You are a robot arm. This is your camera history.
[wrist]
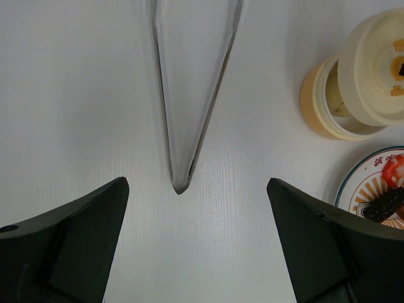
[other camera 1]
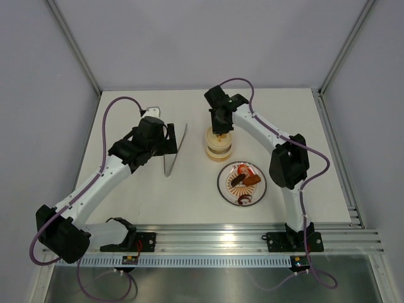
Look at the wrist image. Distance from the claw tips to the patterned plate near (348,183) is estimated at 0.286 m.
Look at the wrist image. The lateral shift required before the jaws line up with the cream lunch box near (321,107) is 0.144 m right.
